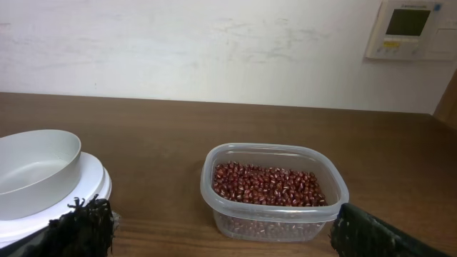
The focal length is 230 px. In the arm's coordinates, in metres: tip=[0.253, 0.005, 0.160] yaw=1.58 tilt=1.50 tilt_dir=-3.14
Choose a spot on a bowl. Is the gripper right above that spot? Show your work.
Bowl: at (24, 195)
Going straight down, the gripper lands: below the picture
Offset right in the picture: about -0.190 m
Offset up in the picture: about 0.095 m
Picture right, in the arm's axes = (cos(yaw), sin(yaw)) = (cos(1.58), sin(1.58)) = (-0.009, 1.000)
Picture up, in the arm's axes = (-sin(yaw), cos(yaw)) = (-1.000, -0.009)
Move = offset right * picture right + offset up * picture up = -0.190 * (-0.009, 1.000) + 0.095 * (-1.000, -0.009) = (-0.093, -0.191) m
Goal = tip + move = (0.253, 0.005) + (-0.093, -0.191) = (0.160, -0.186) m
Distance to move = sqrt((-0.093)^2 + (-0.191)^2) = 0.212 m
Lined up (within 0.02 m)? 0.212 >= 0.02, so no
